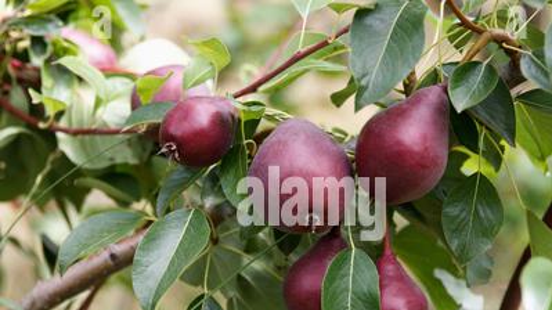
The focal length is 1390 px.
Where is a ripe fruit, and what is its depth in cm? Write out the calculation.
Pixel: (407, 146)
Endpoints: (374, 195), (442, 85)
Apparent size = √((442 − 374)² + (195 − 85)²) = 129 px
True size ≈ 7.7 cm
Depth = focal length × true size ÷ apparent size = 1390 × 7.7 ÷ 129 = 83.0 cm
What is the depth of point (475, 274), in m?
0.94
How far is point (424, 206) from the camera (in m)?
0.94
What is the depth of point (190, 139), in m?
0.86
